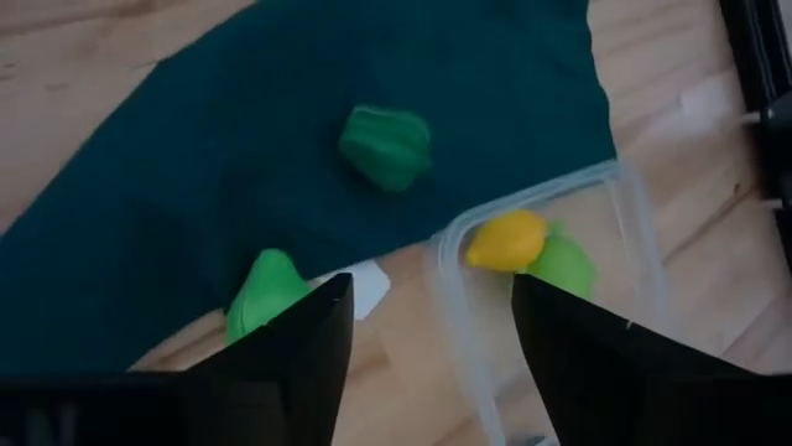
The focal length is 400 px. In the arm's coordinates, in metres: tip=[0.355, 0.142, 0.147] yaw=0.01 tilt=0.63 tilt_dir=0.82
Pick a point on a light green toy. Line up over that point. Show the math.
Light green toy: pixel (274, 289)
Going straight down, the gripper lands at: (306, 279)
Error right in the picture ≈ -0.023 m
Error up in the picture ≈ -0.004 m
Picture right, in the arm's axes = (cos(yaw), sin(yaw)) = (cos(0.01), sin(0.01)) = (1.000, 0.010)
Picture up, in the arm's axes = (-sin(yaw), cos(yaw)) = (-0.010, 1.000)
Move = error right × picture right + error up × picture up = -0.023 × (1.000, 0.010) + (-0.004) × (-0.010, 1.000) = (-0.023, -0.004) m
Goal = tip + move = (0.355, 0.142) + (-0.023, -0.004) = (0.332, 0.138) m
Length of the move = √((-0.023)² + (-0.004)²) = 0.023 m
Lined up to begin with (within 0.02 m)? 0.023 ≥ 0.02, so no
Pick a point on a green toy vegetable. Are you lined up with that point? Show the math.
Green toy vegetable: pixel (384, 144)
Going straight down, the gripper lands at: (306, 279)
Error right in the picture ≈ 0.035 m
Error up in the picture ≈ 0.078 m
Picture right, in the arm's axes = (cos(yaw), sin(yaw)) = (cos(0.01), sin(0.01)) = (1.000, 0.010)
Picture up, in the arm's axes = (-sin(yaw), cos(yaw)) = (-0.010, 1.000)
Move = error right × picture right + error up × picture up = 0.035 × (1.000, 0.010) + 0.078 × (-0.010, 1.000) = (0.034, 0.078) m
Goal = tip + move = (0.355, 0.142) + (0.034, 0.078) = (0.389, 0.220) m
Length of the move = √(0.034² + 0.078²) = 0.085 m
Lined up (within 0.02 m)? 0.085 ≥ 0.02, so no
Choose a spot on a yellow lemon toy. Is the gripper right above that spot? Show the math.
Yellow lemon toy: pixel (507, 245)
Going straight down, the gripper lands at: (306, 279)
Error right in the picture ≈ 0.125 m
Error up in the picture ≈ 0.021 m
Picture right, in the arm's axes = (cos(yaw), sin(yaw)) = (cos(0.01), sin(0.01)) = (1.000, 0.010)
Picture up, in the arm's axes = (-sin(yaw), cos(yaw)) = (-0.010, 1.000)
Move = error right × picture right + error up × picture up = 0.125 × (1.000, 0.010) + 0.021 × (-0.010, 1.000) = (0.125, 0.022) m
Goal = tip + move = (0.355, 0.142) + (0.125, 0.022) = (0.480, 0.164) m
Length of the move = √(0.125² + 0.022²) = 0.127 m
Lined up (within 0.02 m)? 0.127 ≥ 0.02, so no
